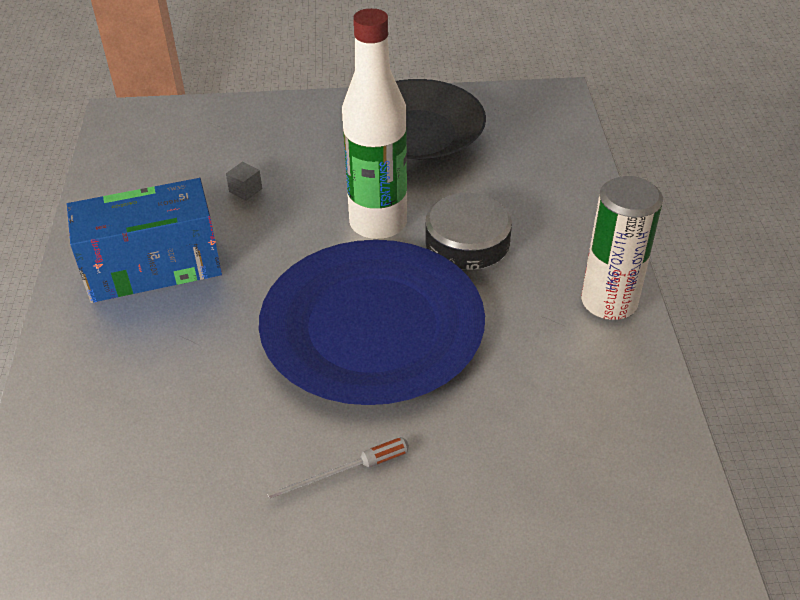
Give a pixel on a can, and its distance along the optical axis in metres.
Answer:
(469, 230), 0.925 metres

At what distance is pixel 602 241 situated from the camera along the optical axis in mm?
826

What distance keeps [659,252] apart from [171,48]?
1.18 metres

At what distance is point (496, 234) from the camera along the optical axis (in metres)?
0.92

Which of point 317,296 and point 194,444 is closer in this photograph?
point 194,444

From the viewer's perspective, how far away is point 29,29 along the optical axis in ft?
9.13

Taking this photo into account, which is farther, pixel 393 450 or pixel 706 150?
pixel 706 150

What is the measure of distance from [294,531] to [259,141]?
0.51m

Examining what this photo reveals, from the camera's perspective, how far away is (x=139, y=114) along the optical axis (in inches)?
44.43

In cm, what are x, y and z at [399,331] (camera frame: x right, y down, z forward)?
(0.0, 2.9, 87.5)

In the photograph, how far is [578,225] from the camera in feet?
3.22

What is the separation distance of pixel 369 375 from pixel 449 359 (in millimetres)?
72

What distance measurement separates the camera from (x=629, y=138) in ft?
7.80

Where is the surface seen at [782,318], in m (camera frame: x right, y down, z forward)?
(0.780, 0.038, 1.945)

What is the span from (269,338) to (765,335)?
53.38 inches

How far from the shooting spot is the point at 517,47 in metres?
2.68

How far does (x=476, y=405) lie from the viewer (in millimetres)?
820

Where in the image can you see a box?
(143, 239)

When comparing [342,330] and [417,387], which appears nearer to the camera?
[417,387]
